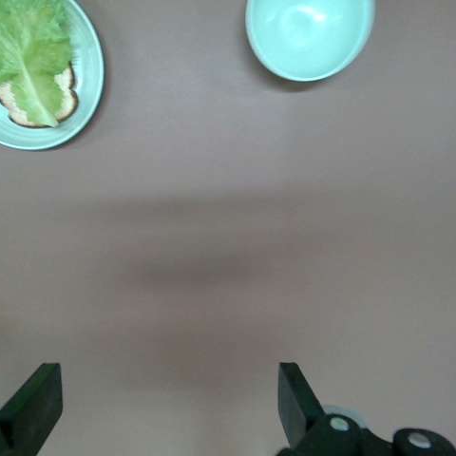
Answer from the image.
In the eye-in-hand camera, how far vertically is the blue plate at (306, 40) from the gripper's approach line?

Should be 27.2 cm up.

The gripper must shift which way to line up with the blue plate at (306, 40), left or right?

Looks like right.

What is the projected distance from the fingertips to the blue plate at (306, 40) along the approach direction?

Around 31.0 cm forward.

